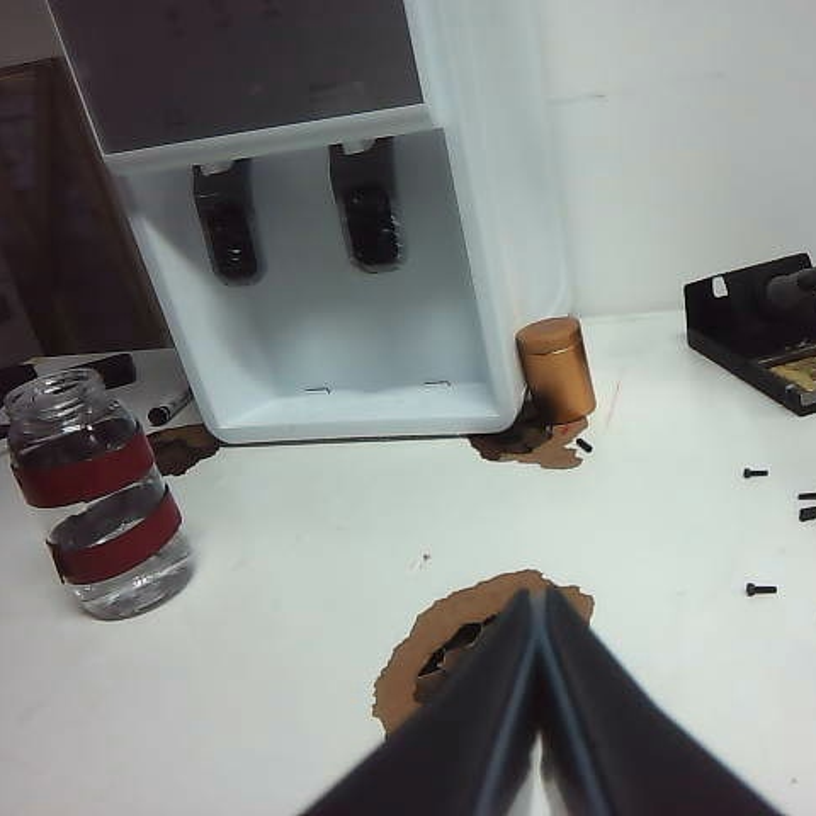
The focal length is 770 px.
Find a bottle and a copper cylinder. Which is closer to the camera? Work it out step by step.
Bottle: at (96, 492), depth ≈ 39.7 cm
Copper cylinder: at (549, 344), depth ≈ 54.2 cm
Compare the depths: 39.7 < 54.2
Closer: bottle
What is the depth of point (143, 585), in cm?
42.3
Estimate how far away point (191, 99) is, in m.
0.476
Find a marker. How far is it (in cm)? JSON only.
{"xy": [160, 415], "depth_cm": 68.4}
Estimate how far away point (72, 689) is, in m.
0.382
